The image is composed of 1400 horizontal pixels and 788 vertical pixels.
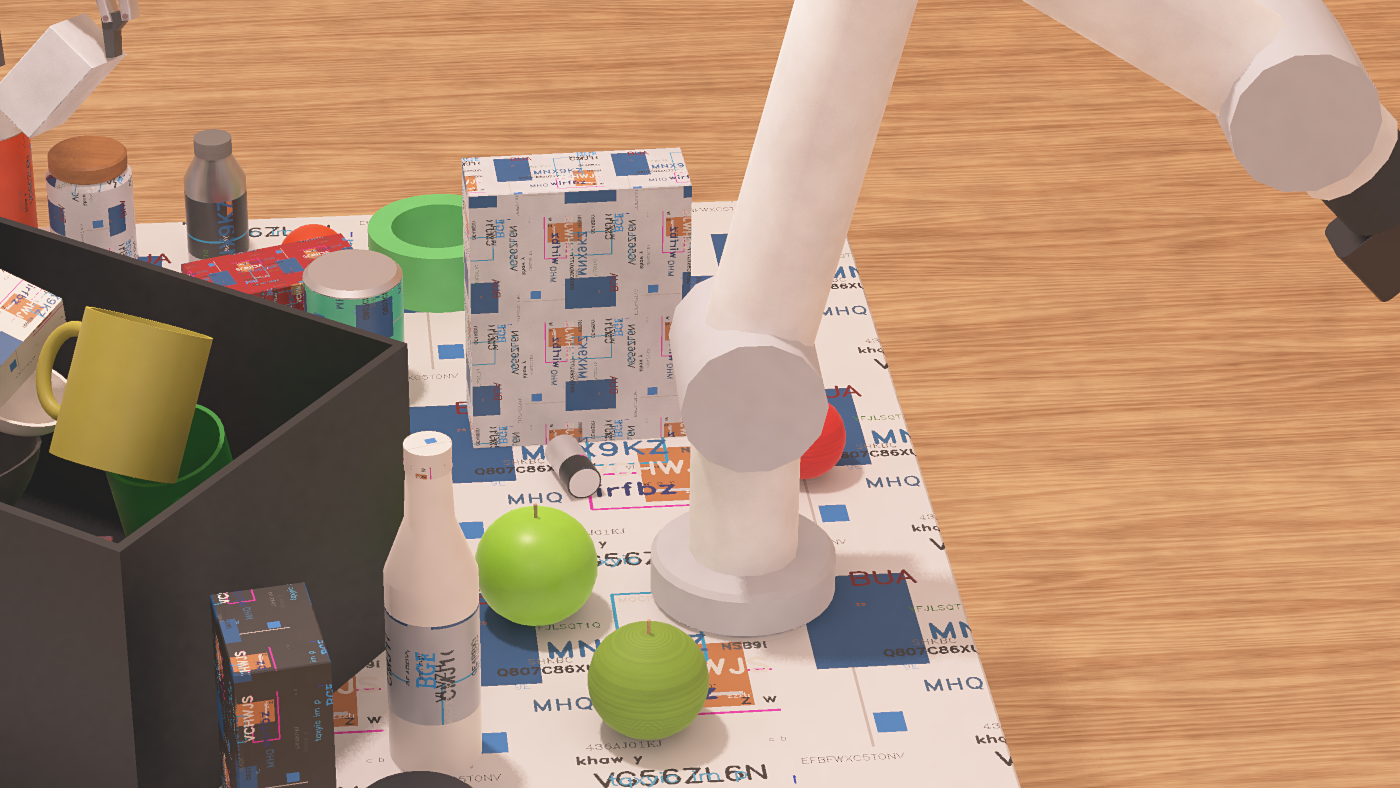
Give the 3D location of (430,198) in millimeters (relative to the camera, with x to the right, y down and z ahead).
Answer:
(-218, -158, 2962)

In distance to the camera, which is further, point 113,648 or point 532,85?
point 532,85

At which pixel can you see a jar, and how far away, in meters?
(92, 193), 2.888 meters

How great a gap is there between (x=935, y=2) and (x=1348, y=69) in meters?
2.645

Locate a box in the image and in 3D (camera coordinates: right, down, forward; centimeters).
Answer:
(56, 75), at (-46.5, -23.0, 265.2)

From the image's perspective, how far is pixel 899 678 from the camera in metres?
2.460

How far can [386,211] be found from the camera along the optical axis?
2941 mm

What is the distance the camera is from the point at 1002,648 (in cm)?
358.2

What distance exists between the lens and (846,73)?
7.612ft

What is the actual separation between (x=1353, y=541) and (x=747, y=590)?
1.424 metres

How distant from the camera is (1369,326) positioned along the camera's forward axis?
13.649 ft

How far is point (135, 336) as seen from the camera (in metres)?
2.309

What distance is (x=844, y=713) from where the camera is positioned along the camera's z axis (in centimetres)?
242.4

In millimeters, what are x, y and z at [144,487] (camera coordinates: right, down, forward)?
(-359, 60, 2369)

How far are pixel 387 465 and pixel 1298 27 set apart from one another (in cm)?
65.6

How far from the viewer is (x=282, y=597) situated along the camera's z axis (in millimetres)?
2229

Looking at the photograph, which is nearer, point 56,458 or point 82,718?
point 82,718

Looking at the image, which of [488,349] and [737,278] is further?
[488,349]

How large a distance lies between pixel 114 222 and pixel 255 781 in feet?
2.709
